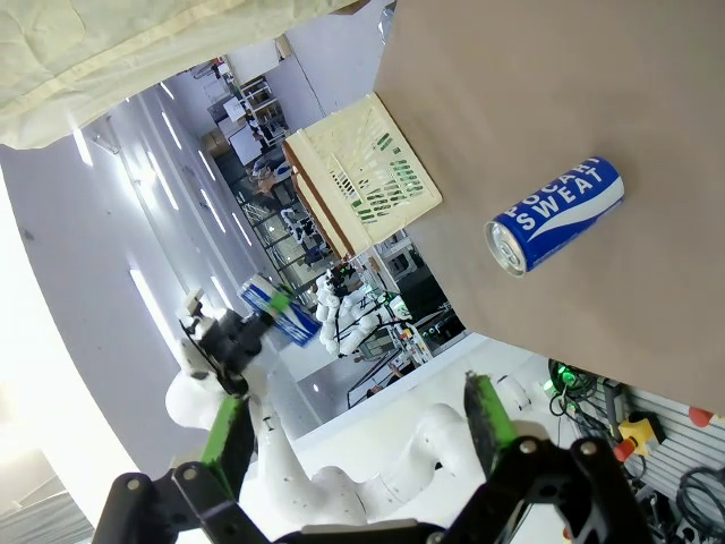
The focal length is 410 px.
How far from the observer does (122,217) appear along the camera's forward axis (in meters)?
3.46

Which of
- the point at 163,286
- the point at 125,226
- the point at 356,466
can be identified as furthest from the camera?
the point at 163,286

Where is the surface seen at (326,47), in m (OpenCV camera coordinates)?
(-0.314, -2.082, 3.186)

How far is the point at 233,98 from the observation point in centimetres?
566.0

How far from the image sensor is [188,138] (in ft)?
18.54

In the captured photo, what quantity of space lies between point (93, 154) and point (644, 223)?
170.35 inches

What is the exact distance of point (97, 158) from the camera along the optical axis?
10.913 feet

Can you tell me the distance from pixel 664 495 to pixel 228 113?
6.46 meters

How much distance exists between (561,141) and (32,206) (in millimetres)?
2973

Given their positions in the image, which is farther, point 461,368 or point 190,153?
point 190,153

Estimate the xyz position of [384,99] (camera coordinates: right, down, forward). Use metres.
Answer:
(0.042, -0.341, 0.709)

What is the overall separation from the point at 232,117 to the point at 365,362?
4454 mm

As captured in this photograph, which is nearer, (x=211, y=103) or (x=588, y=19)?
(x=588, y=19)

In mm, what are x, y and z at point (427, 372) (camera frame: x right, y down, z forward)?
(337, 472, 2024)

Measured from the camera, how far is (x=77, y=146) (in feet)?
9.66

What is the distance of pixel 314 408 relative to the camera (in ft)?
20.85

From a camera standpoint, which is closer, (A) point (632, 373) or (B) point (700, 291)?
(B) point (700, 291)

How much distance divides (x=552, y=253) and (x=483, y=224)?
1.162 ft

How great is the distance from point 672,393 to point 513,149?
352 mm

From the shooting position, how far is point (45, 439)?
66.31 inches

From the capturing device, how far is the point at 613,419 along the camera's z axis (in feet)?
2.35

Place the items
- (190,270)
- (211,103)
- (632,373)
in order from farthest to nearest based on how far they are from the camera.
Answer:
(211,103)
(190,270)
(632,373)

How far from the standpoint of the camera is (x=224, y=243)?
18.515ft
